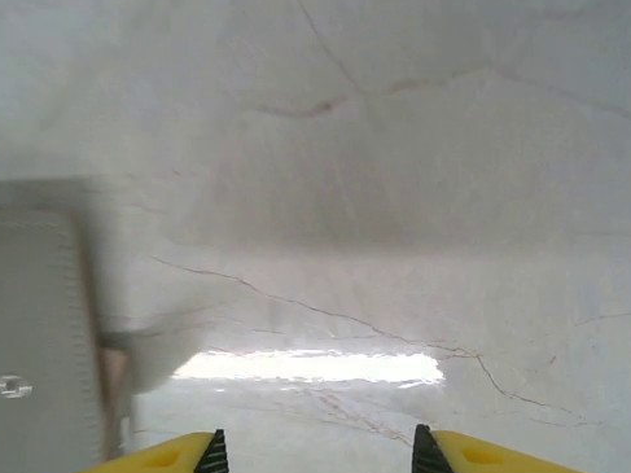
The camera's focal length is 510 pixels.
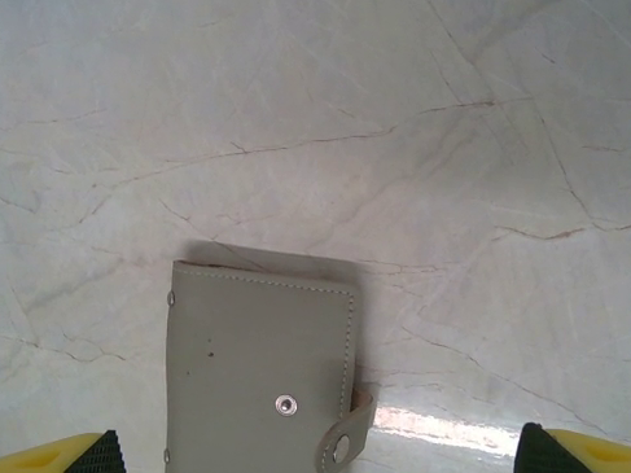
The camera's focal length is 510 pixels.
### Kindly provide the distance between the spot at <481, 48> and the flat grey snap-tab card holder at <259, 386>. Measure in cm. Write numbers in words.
fifteen centimetres

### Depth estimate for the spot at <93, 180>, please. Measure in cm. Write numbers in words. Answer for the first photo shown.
fifteen centimetres

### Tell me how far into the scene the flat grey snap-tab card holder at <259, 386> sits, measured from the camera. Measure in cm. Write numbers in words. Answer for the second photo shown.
twenty-one centimetres

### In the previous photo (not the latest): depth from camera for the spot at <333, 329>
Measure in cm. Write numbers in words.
sixteen centimetres

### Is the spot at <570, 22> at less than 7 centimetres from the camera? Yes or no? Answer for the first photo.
no

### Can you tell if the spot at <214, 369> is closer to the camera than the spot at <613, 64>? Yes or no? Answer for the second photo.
no

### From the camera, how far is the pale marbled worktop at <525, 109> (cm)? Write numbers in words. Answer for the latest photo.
eighteen centimetres

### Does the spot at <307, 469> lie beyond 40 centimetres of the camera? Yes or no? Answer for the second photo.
no

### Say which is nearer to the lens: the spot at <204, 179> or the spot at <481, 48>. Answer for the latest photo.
the spot at <481, 48>

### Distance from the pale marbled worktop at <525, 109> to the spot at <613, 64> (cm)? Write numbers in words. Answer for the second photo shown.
three centimetres

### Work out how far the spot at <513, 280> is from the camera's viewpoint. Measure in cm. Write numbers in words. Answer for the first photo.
fifteen centimetres

